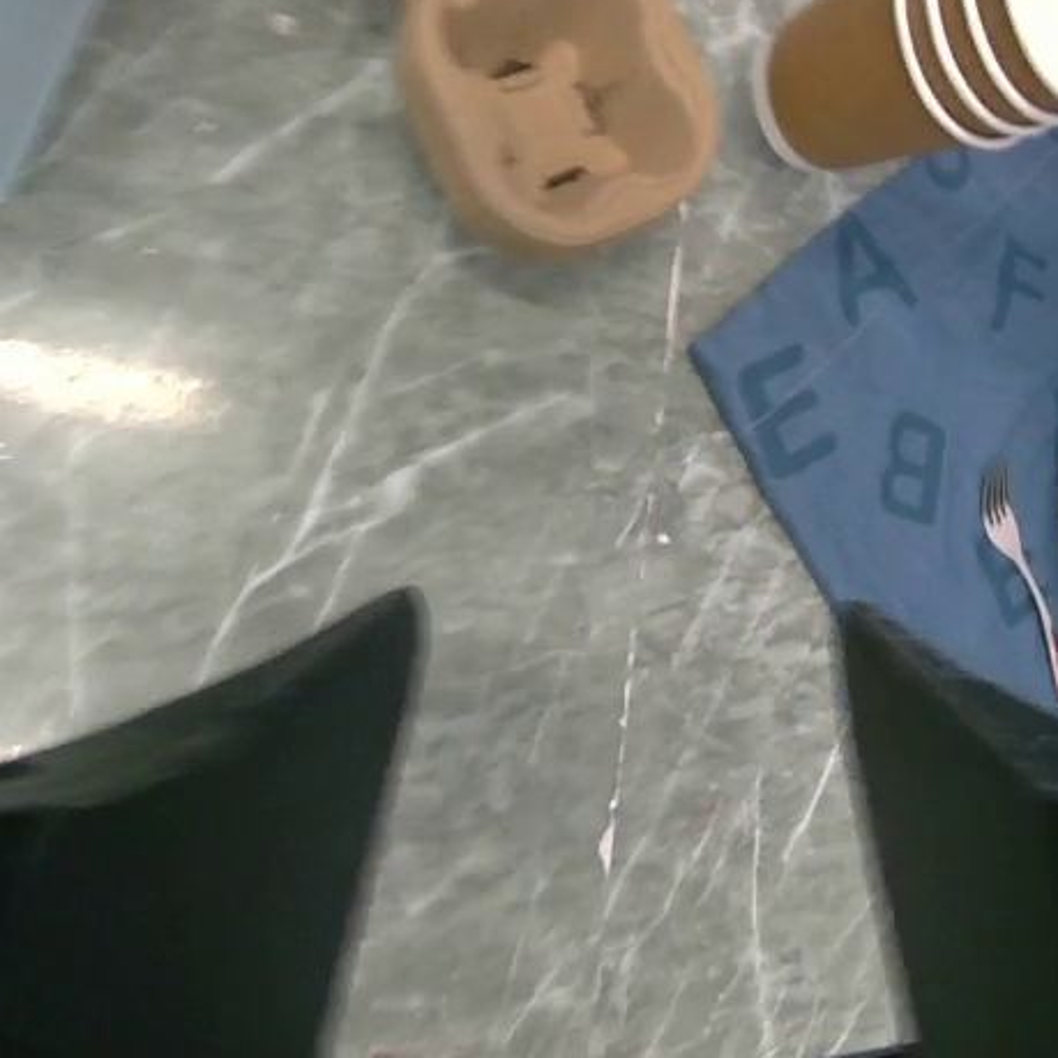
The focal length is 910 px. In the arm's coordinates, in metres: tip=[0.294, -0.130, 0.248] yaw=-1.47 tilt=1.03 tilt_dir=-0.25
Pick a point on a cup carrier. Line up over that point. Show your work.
Cup carrier: pixel (549, 91)
Going straight down, the gripper lands at: (353, 579)
Error right in the picture ≈ 0.063 m
Error up in the picture ≈ 0.196 m
Picture right, in the arm's axes = (cos(yaw), sin(yaw)) = (cos(-1.47), sin(-1.47)) = (0.101, -0.995)
Picture up, in the arm's axes = (-sin(yaw), cos(yaw)) = (0.995, 0.101)
Move = error right × picture right + error up × picture up = 0.063 × (0.101, -0.995) + 0.196 × (0.995, 0.101) = (0.201, -0.043) m
Target = tip + move = (0.294, -0.130) + (0.201, -0.043) = (0.495, -0.173) m
Length of the move = √(0.201² + (-0.043)²) = 0.206 m
Lined up already (within 0.02 m)? 0.206 ≥ 0.02, so no
